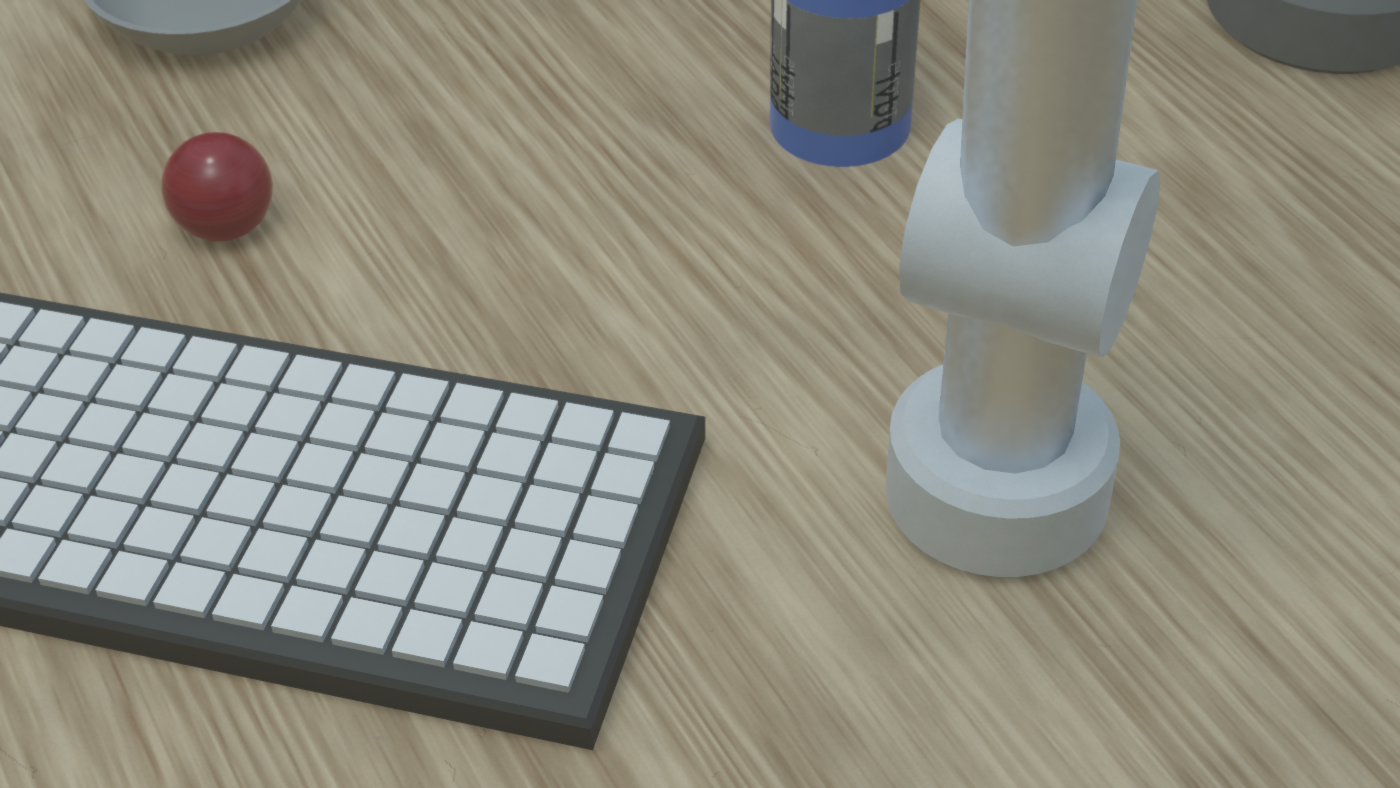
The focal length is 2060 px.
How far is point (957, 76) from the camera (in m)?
0.831
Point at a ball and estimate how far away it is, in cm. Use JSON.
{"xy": [217, 186], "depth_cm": 73.5}
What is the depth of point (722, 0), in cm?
87.2
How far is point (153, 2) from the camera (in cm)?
86.8
